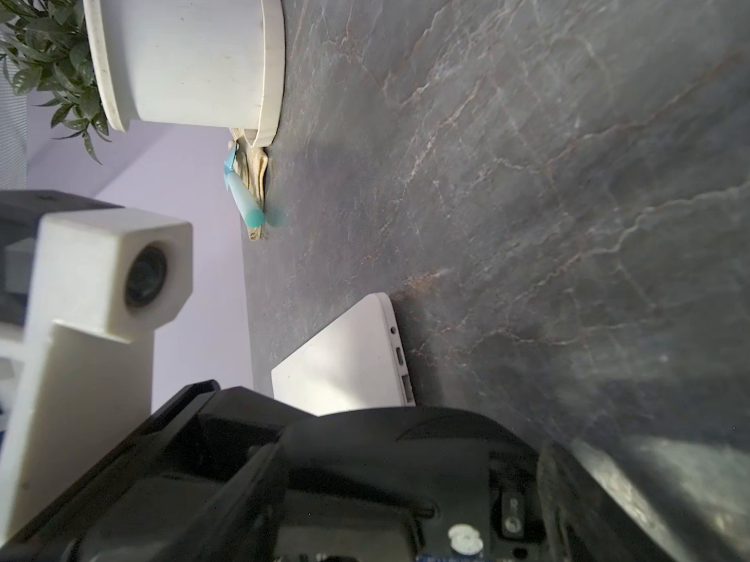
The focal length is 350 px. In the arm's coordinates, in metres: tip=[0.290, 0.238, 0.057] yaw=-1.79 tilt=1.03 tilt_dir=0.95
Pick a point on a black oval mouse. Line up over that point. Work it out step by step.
Black oval mouse: pixel (422, 450)
Going straight down, the gripper lands at: (413, 465)
Offset right in the image ≈ 0.001 m
Offset up in the image ≈ 0.004 m
Image right, in the arm's axes = (cos(yaw), sin(yaw)) = (cos(-1.79), sin(-1.79)) = (-0.217, -0.976)
Image up, in the arm's axes = (-sin(yaw), cos(yaw)) = (0.976, -0.217)
Move = offset right · image right + offset up · image up = 0.001 · (-0.217, -0.976) + 0.004 · (0.976, -0.217) = (0.004, -0.002) m
Target = tip + move = (0.290, 0.238) + (0.004, -0.002) = (0.294, 0.236) m
Distance to move = √(0.004² + (-0.002)²) = 0.004 m
Lined up already (within 0.02 m)? 0.004 < 0.02, so yes
